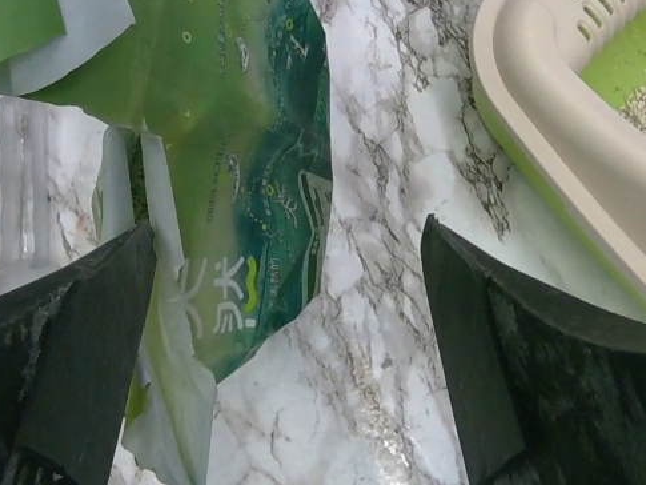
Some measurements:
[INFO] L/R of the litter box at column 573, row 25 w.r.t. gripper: right
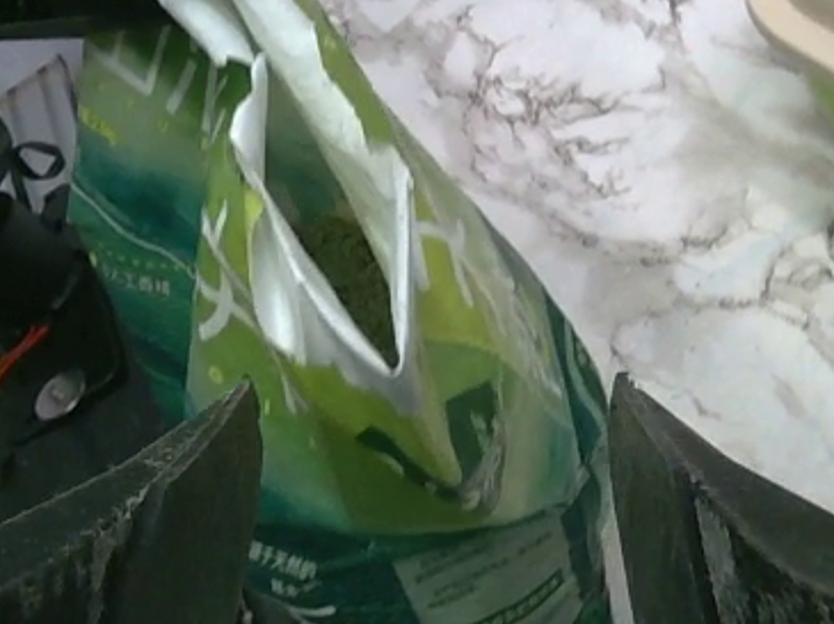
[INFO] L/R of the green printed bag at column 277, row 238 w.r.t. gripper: left
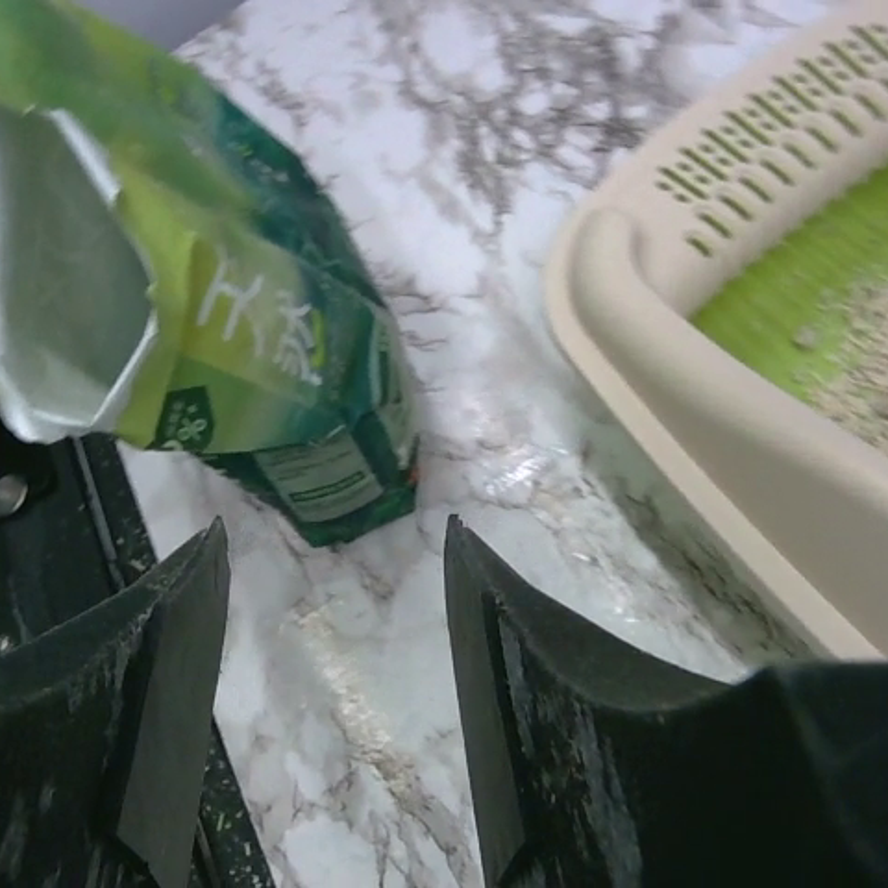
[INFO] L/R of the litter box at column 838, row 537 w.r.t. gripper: right
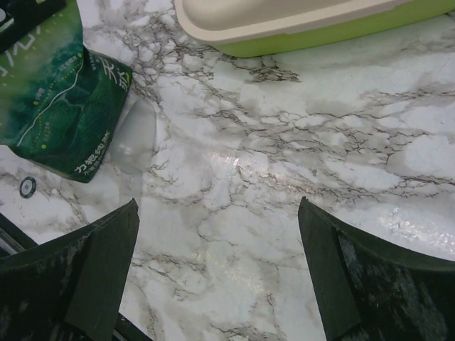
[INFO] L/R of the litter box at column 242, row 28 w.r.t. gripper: right
